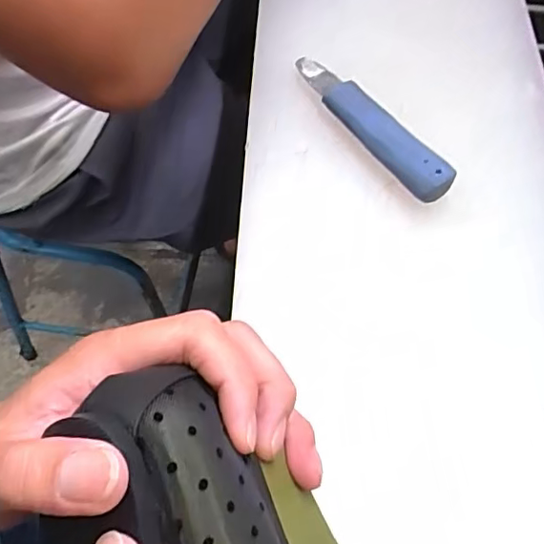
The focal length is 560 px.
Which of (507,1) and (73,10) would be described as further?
(507,1)

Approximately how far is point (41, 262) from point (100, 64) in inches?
35.89

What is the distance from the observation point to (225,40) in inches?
30.08

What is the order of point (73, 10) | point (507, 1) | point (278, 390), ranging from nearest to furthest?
point (278, 390) < point (73, 10) < point (507, 1)

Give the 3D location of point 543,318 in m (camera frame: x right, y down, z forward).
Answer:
(0.286, 0.049, 0.593)

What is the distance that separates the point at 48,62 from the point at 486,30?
1.248 ft

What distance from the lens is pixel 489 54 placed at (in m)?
0.514

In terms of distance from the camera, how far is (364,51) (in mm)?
520

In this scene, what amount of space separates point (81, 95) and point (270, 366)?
0.779ft

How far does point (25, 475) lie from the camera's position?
17.6 cm

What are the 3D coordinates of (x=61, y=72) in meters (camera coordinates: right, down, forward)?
(-0.131, -0.124, 0.350)

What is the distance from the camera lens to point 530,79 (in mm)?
512

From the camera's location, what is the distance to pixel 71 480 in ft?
0.570

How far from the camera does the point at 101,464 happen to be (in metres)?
0.175

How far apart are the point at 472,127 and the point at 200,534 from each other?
1.531 feet

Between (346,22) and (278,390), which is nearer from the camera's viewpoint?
(278,390)

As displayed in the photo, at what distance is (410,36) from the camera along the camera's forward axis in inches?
20.43

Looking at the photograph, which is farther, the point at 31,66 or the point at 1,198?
the point at 1,198

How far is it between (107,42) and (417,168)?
0.211 metres

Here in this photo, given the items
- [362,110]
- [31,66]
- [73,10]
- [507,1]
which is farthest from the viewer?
[507,1]

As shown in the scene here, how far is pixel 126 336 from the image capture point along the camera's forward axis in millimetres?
233

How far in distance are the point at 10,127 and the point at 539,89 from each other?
48.5 centimetres

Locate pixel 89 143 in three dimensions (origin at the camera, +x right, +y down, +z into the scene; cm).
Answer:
(-18.3, -12.9, 56.3)
